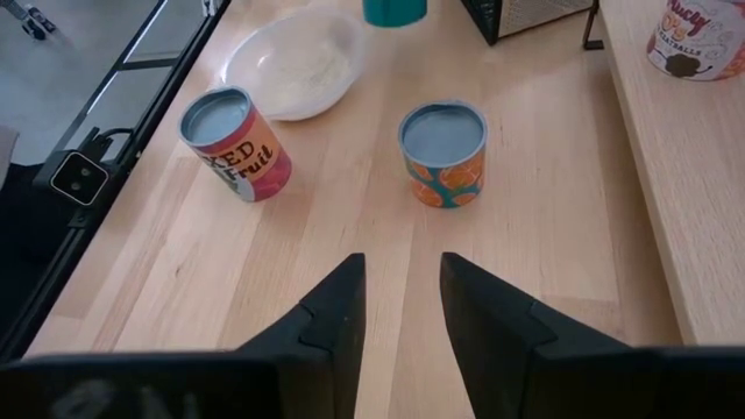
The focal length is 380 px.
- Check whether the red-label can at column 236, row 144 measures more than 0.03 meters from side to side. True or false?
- true
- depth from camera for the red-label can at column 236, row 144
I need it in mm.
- 297 millimeters
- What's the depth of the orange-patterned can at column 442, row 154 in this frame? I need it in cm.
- 27.0 centimeters
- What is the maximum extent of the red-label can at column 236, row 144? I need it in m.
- 0.103 meters
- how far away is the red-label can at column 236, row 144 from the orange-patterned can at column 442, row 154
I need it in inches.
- 6.3 inches
